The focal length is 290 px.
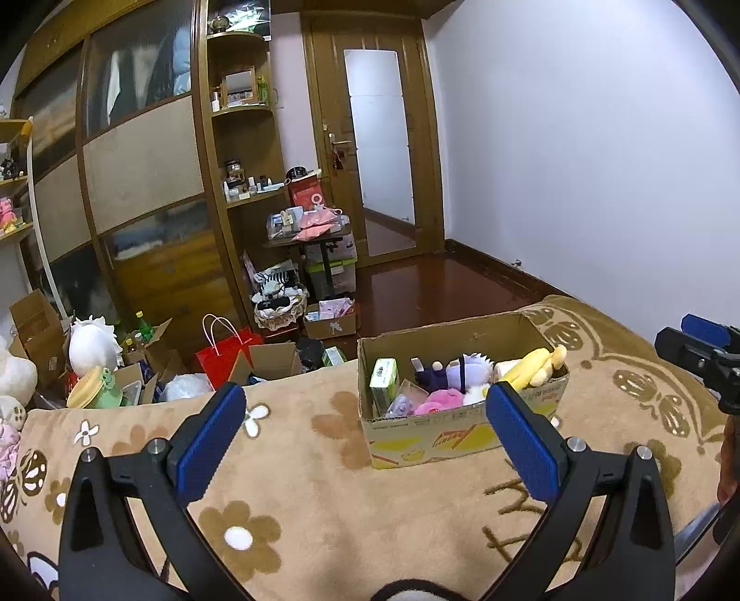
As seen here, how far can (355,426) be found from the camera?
1.250 ft

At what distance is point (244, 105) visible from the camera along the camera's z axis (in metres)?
0.95

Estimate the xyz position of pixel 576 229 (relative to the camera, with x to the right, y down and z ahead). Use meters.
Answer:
(1.037, -0.354, 1.094)

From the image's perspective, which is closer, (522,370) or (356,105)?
(522,370)

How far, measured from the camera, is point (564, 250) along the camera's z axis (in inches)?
47.55

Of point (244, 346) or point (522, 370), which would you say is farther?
point (244, 346)

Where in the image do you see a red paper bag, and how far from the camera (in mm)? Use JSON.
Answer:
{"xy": [222, 356], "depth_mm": 821}

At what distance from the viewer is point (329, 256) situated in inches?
61.48

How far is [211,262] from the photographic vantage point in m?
1.23

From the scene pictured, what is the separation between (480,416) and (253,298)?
1.26 metres

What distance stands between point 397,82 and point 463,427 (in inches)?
86.92

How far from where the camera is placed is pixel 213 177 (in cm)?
102.2

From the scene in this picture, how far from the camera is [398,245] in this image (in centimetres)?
221.6

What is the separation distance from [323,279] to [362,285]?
0.37 metres

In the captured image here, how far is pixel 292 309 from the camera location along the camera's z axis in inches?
50.16

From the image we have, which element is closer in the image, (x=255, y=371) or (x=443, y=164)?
(x=255, y=371)

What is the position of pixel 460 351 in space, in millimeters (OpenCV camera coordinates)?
(139, 73, 402)

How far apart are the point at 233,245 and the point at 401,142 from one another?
55.94 inches
